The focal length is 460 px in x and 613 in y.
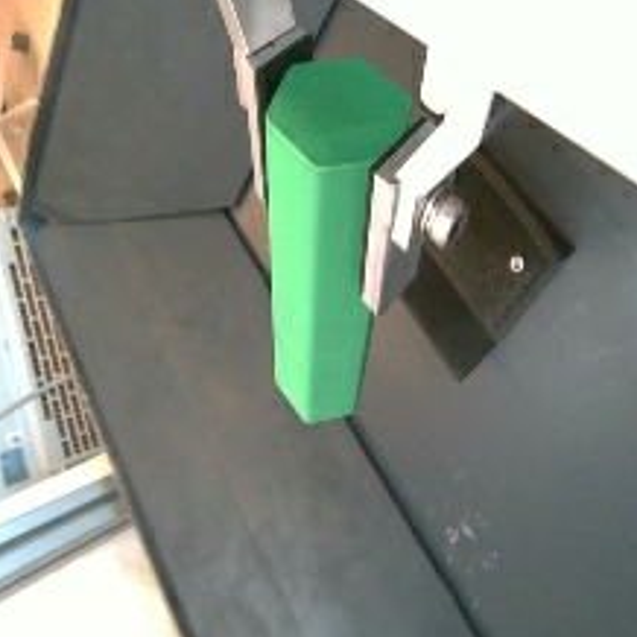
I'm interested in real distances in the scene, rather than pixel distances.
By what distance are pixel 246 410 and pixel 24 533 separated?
0.220 metres

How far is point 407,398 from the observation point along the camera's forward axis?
0.423 m

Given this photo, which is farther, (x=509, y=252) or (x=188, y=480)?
(x=188, y=480)

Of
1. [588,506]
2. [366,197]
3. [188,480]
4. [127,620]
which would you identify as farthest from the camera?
[127,620]

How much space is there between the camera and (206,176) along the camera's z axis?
0.507 meters

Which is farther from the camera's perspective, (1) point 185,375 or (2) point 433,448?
(1) point 185,375

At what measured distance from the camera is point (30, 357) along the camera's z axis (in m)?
0.893

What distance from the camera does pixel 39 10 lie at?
2.273 m

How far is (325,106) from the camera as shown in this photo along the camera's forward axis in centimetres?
12.4

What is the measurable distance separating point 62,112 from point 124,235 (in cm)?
11.4

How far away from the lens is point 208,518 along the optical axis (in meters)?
0.426

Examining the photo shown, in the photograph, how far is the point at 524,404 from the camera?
364mm

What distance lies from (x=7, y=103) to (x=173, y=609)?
298.3 cm

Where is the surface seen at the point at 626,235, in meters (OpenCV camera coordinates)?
(0.213, -0.043, 0.316)

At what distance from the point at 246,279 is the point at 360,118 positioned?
15.52 inches

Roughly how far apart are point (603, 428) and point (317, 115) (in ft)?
1.030

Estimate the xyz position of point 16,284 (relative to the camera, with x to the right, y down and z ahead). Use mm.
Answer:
(-631, -53, 932)

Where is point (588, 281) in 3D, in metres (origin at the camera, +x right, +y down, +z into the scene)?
(0.196, -0.020, 0.331)

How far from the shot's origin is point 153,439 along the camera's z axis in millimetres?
450

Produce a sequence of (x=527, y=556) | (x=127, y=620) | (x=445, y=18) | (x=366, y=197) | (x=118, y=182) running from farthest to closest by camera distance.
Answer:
(x=118, y=182)
(x=127, y=620)
(x=527, y=556)
(x=366, y=197)
(x=445, y=18)

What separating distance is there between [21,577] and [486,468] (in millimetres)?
423

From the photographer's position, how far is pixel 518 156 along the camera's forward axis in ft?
1.151

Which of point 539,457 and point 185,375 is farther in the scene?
point 185,375
